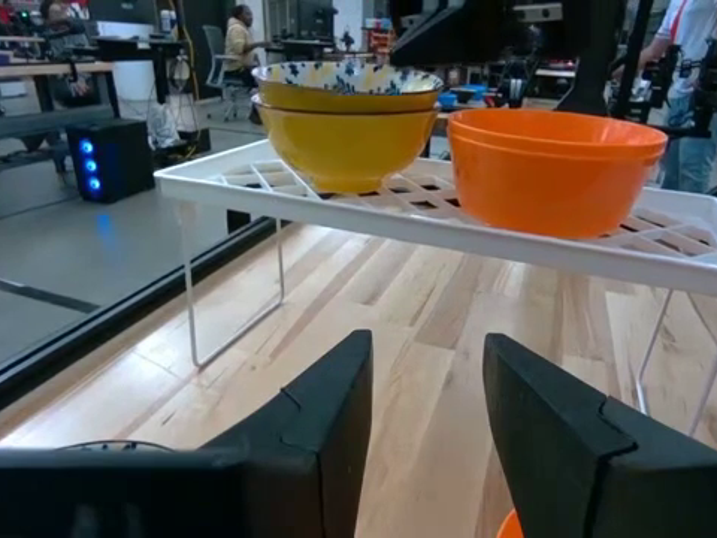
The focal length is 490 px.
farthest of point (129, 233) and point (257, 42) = point (257, 42)
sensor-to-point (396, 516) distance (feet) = 0.9
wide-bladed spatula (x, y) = No wide-bladed spatula visible.
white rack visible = Yes.
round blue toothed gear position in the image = Not in the image.
